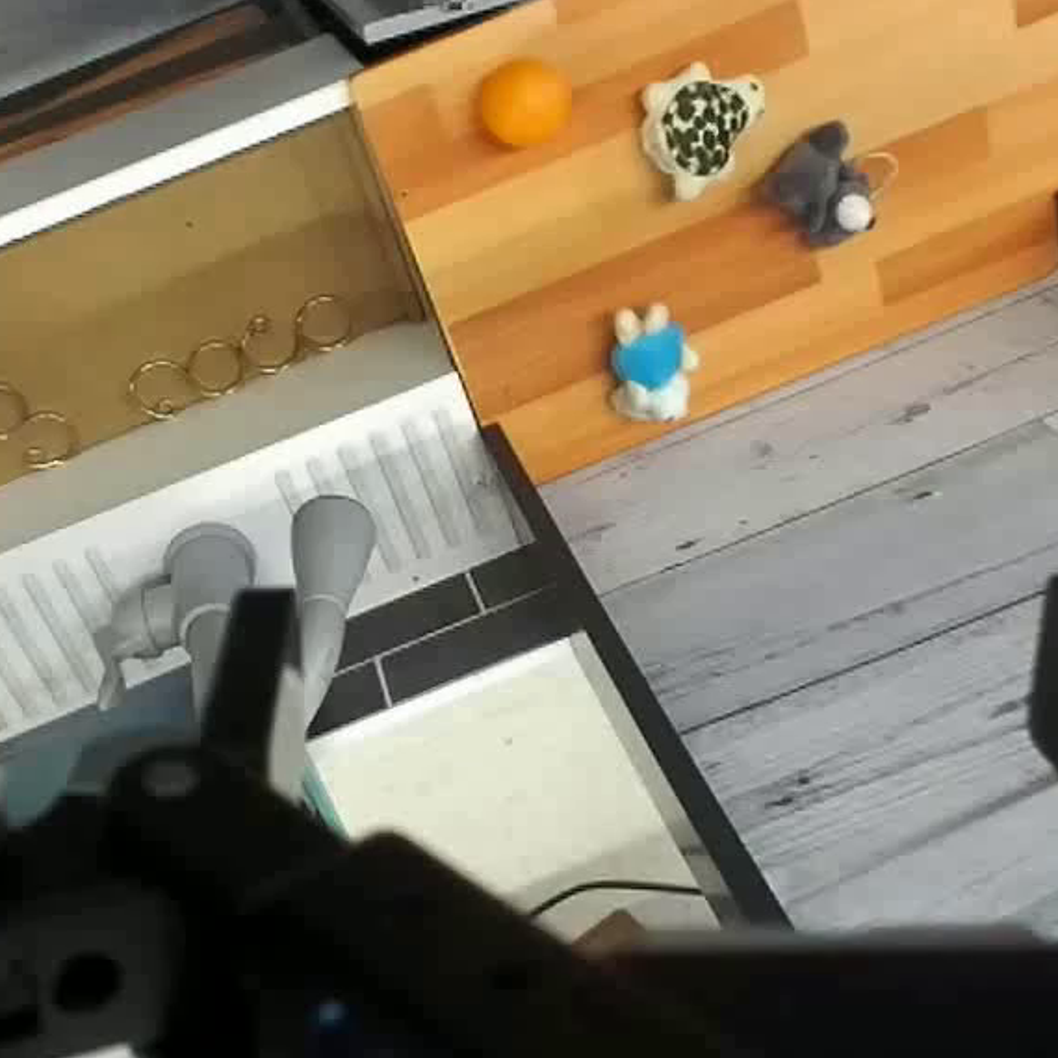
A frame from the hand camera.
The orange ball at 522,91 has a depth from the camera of 68 cm.
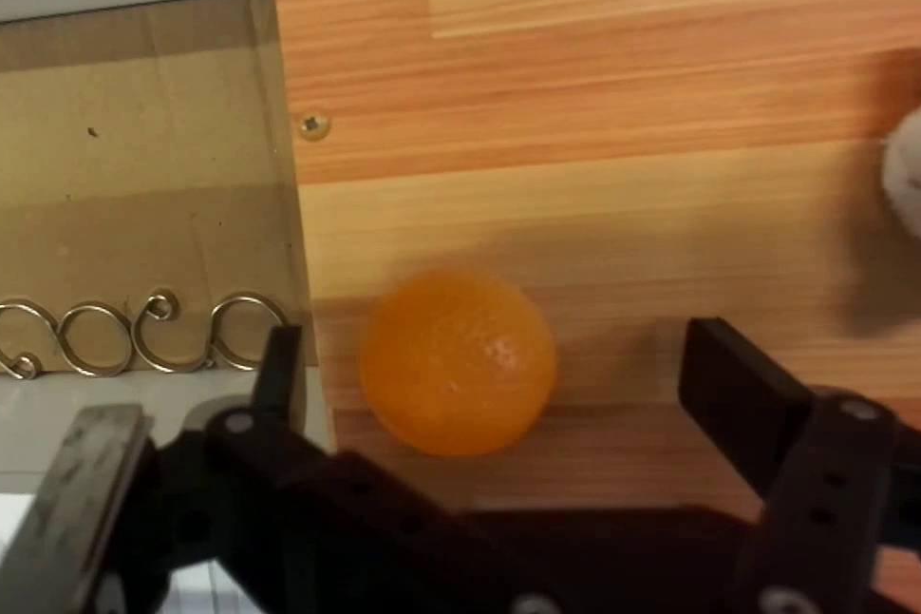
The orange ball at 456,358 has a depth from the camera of 15 cm.
